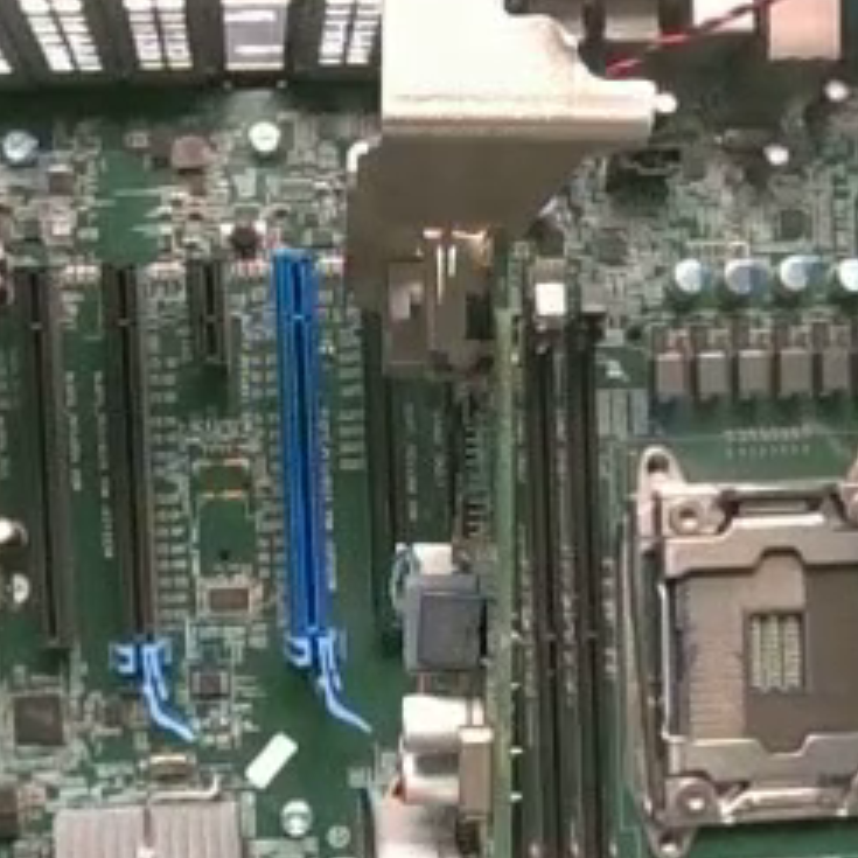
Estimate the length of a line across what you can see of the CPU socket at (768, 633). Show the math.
Real span ≈ 8.4 cm
Opposite edges: (759, 484), (781, 820)
Apparent span = √((781 - 759)² + (820 - 484)²) = 337 px
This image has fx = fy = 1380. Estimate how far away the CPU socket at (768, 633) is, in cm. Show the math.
Distance from the camera = focal length × real span / apparent span = 1380 × 8.4 / 337 = 34.4 cm
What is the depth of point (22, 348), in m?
0.325
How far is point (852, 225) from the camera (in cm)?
34.1
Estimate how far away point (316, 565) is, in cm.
32.7
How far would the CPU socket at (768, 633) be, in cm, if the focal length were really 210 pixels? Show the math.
Distance from the camera = focal length × real span / apparent span = 210 × 8.4 / 337 = 5.2 cm
